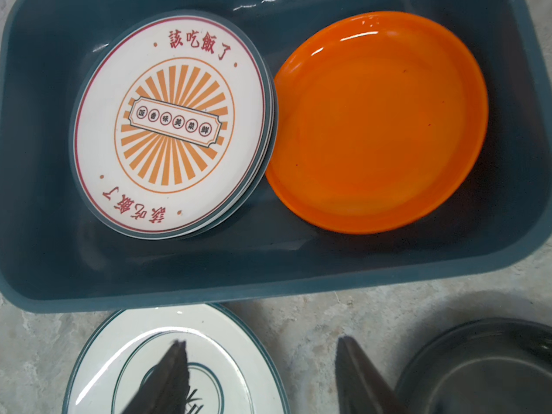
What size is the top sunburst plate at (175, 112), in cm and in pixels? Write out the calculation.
Physical size ≈ 18.2 cm
Edges: (160, 238), (184, 12)
Apparent size = √((184 - 160)² + (238 - 12)²) = 227 px
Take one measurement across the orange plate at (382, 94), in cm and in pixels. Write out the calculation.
Physical size ≈ 14.9 cm
Edges: (368, 233), (389, 11)
Apparent size = √((389 - 368)² + (233 - 11)²) = 223 px
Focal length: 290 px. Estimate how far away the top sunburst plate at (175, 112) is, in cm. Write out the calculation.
Depth = focal length × physical size / apparent size = 290 × 18.2 / 227 = 23.3 cm
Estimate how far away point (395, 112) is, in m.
0.214
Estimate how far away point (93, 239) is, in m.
0.263
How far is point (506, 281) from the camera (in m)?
0.206
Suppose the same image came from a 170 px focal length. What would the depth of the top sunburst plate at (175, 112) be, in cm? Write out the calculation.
Depth = focal length × physical size / apparent size = 170 × 18.2 / 227 = 13.6 cm
